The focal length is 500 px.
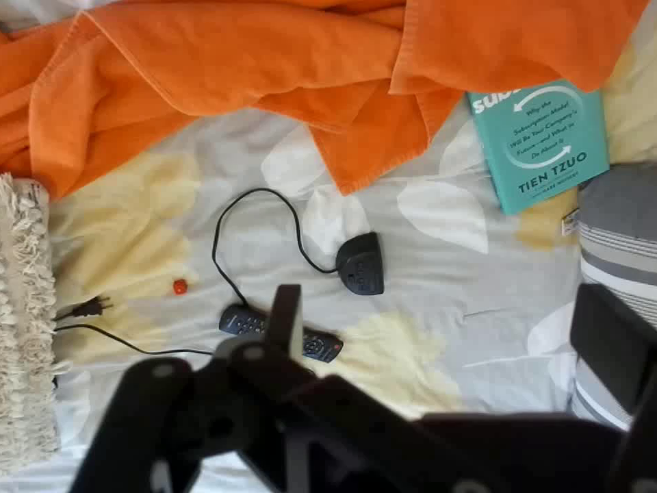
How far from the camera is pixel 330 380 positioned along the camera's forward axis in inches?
3.82

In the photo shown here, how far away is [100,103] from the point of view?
51.6 cm

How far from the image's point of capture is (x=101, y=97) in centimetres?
50.4

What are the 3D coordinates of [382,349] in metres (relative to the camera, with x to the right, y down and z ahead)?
(0.096, 0.184, 0.891)

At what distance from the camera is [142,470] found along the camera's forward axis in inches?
3.20

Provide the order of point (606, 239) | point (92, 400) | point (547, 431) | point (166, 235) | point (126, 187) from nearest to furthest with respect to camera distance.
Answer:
1. point (547, 431)
2. point (126, 187)
3. point (166, 235)
4. point (606, 239)
5. point (92, 400)

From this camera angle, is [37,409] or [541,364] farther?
[541,364]

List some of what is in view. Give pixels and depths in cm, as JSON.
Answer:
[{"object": "towel", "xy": [254, 62], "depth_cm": 50.1}]

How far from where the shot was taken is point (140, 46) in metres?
0.484

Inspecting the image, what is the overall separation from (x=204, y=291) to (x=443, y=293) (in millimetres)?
388

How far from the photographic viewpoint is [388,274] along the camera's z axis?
2.599ft

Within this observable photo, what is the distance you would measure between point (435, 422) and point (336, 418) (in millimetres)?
22

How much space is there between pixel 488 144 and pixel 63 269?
590mm

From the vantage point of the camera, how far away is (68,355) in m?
0.755

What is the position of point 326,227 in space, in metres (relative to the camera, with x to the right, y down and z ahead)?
(-0.002, -0.027, 0.713)

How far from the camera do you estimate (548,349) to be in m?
0.980

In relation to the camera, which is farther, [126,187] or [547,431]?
[126,187]

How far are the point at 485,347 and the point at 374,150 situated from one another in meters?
0.496
